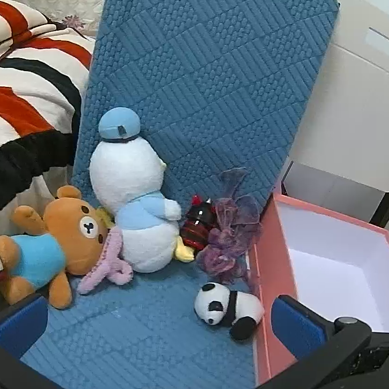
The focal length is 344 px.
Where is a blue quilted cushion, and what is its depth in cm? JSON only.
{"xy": [142, 343], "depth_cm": 47.6}
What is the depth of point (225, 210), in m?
0.626
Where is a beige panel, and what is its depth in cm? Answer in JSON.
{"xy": [370, 111], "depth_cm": 54.3}
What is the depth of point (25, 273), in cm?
44.1
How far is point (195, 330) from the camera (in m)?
0.513
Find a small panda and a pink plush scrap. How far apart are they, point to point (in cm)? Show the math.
Small panda: at (228, 308), depth ≈ 50.8 cm
Pink plush scrap: at (105, 269), depth ≈ 52.0 cm
Difference in the image plane ≈ 19.9 cm
Depth difference = 52.0 - 50.8 = 1.2 cm
Distance = √(difference in the image plane² + depth difference²) = √(19.9² + 1.2²) = 19.9 cm
